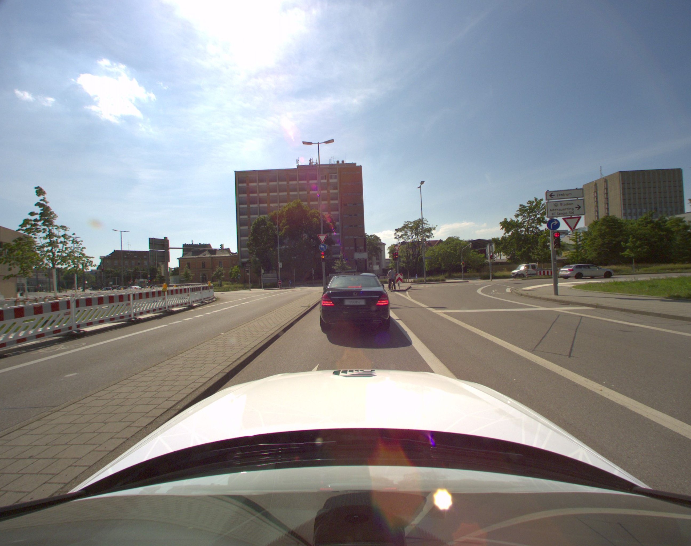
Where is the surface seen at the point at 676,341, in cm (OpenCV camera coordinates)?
(660, 139, 523)

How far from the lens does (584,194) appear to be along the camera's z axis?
12.6m

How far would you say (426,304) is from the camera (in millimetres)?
11778

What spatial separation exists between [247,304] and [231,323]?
261 inches

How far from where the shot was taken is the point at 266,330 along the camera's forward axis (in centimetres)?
635

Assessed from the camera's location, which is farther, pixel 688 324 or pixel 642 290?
pixel 642 290

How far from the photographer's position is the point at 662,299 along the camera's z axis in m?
9.74

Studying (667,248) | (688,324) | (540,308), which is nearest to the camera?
(688,324)

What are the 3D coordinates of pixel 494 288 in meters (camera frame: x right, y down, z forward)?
(10.85, 1.24, 19.50)

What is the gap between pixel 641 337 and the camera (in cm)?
554

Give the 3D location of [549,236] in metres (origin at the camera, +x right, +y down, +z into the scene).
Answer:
(37.41, -6.52, 48.66)

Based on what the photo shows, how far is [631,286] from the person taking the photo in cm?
1321

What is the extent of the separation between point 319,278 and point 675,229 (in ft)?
268

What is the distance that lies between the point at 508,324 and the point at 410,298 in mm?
7539

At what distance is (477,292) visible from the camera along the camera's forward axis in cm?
1737

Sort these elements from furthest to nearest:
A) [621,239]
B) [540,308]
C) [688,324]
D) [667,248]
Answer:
[667,248]
[621,239]
[540,308]
[688,324]

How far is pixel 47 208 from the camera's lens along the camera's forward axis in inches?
451

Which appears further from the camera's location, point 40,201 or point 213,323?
point 40,201

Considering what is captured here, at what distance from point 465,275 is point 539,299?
41062 mm

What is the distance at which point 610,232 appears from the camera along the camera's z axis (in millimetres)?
52286

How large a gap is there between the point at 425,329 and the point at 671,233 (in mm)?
86791

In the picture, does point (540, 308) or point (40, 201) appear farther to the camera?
point (40, 201)

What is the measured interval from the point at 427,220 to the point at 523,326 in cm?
7275
